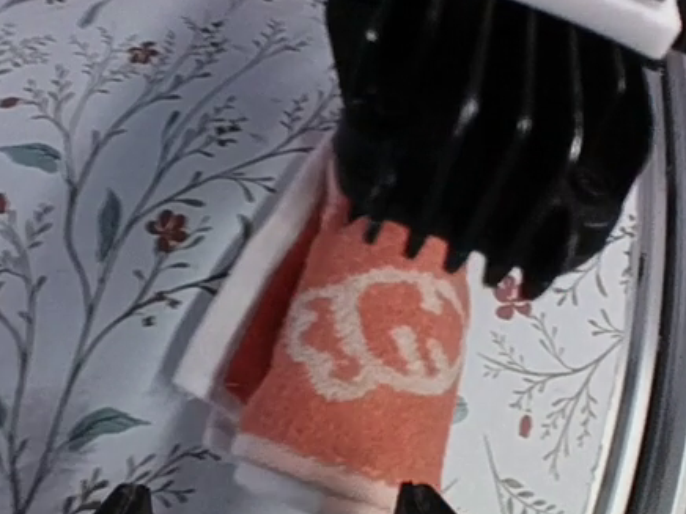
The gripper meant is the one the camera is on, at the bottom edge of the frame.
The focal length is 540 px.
TCP correction for the towel at 328,346: 0.5in to the right, then 0.3in up
range to the towel at 328,346: 5.0in
